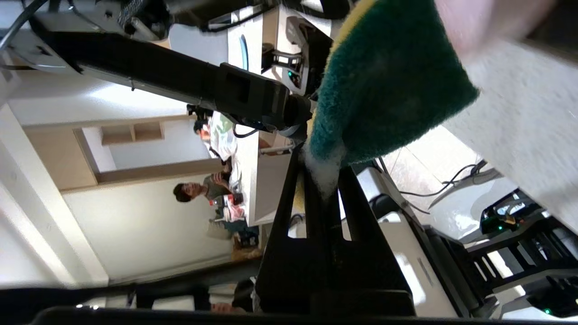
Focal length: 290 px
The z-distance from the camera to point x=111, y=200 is 341 cm.
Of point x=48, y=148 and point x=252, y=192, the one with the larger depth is point x=48, y=148.
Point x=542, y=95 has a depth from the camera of 22 cm.
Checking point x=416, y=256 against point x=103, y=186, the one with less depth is point x=416, y=256.
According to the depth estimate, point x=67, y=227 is 338 cm from the camera.
